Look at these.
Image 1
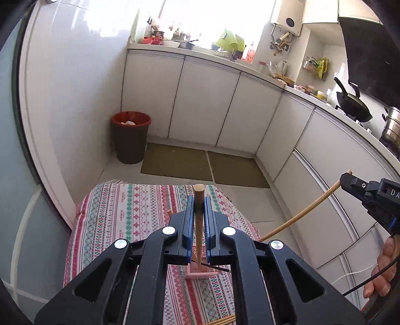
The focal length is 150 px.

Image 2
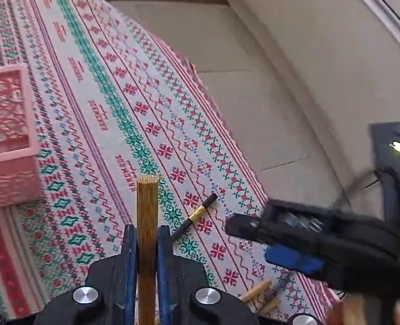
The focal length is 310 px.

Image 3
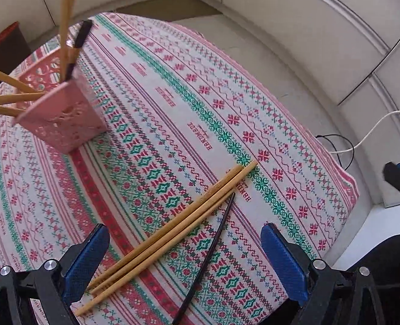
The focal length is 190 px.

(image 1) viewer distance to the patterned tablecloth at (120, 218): 16.0 in
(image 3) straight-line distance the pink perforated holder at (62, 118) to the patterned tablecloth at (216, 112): 7.0 in
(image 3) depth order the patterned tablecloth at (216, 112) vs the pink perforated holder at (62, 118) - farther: the patterned tablecloth
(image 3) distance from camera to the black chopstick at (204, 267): 6.5 in
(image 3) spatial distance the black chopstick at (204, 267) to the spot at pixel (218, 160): 4.5 in
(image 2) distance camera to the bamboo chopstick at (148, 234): 4.4 in
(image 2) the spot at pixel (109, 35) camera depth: 14.9 in
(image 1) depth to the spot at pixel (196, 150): 52.4 in
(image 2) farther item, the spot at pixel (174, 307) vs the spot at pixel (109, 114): the spot at pixel (109, 114)
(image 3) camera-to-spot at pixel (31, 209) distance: 6.3 in
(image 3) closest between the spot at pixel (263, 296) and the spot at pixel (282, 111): the spot at pixel (263, 296)
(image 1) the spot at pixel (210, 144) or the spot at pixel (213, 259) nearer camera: the spot at pixel (213, 259)
